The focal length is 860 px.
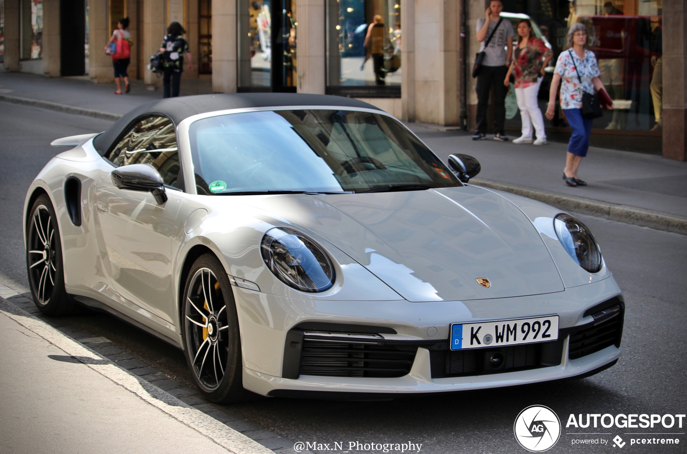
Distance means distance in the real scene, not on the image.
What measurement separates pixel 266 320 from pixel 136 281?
1.26m

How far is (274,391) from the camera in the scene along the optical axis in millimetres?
3617

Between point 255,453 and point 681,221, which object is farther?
point 681,221

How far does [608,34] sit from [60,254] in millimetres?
11441

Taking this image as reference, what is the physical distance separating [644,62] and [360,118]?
32.9ft

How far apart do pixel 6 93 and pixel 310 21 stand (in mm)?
9096

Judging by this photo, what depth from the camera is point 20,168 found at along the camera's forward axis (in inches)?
460

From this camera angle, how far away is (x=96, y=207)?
5.00 meters

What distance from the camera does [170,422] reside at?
356 centimetres

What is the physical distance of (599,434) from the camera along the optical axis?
3.65m

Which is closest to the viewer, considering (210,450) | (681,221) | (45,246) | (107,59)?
(210,450)

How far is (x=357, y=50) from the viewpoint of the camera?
19.5 meters

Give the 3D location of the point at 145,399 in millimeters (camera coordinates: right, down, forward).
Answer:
(-884, 773, 3852)

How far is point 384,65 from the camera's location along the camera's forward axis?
1888 cm

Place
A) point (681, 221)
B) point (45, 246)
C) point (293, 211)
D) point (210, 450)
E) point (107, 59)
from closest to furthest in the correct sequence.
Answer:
point (210, 450)
point (293, 211)
point (45, 246)
point (681, 221)
point (107, 59)

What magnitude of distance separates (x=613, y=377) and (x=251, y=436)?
6.36 ft

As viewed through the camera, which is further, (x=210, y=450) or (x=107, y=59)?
(x=107, y=59)

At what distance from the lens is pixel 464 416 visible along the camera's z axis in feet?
12.6

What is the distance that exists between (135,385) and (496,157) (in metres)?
9.45

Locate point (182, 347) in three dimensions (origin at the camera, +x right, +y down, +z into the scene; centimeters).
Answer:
(-79, 59, 419)

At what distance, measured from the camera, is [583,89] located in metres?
9.95

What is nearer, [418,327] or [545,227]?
[418,327]

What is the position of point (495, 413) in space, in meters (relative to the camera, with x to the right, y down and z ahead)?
(0.68, 0.84, 3.87)
